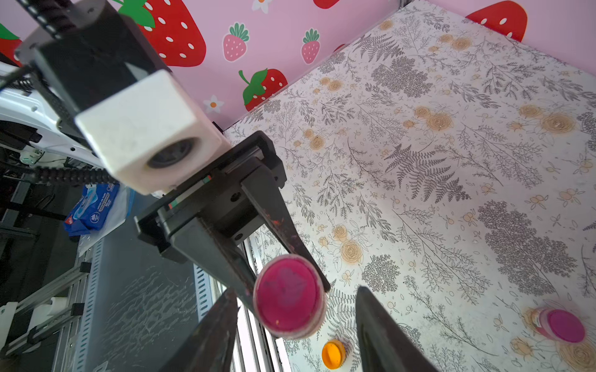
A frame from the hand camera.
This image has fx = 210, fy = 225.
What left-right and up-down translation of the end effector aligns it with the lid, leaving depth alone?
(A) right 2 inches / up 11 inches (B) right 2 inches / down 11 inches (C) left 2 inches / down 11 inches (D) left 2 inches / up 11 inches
B
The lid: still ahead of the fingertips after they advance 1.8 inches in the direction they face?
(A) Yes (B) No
A
